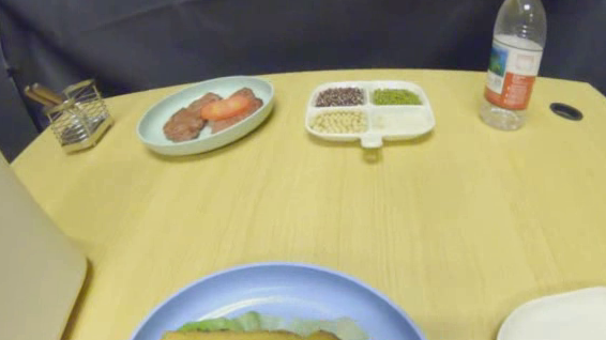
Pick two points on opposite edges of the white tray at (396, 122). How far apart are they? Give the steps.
Real size ≈ 16.2 cm
Edge pixels: (305, 114), (433, 114)
Size in the image = 433 − 305 = 128 px
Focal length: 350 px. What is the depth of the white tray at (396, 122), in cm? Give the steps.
Depth = focal length × real size / size in the image = 350 × 16.2 / 128 = 44.3 cm
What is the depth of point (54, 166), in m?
0.421
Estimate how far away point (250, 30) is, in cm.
62.3
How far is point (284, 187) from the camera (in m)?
0.345
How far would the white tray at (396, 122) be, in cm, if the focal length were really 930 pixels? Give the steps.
Depth = focal length × real size / size in the image = 930 × 16.2 / 128 = 117.7 cm
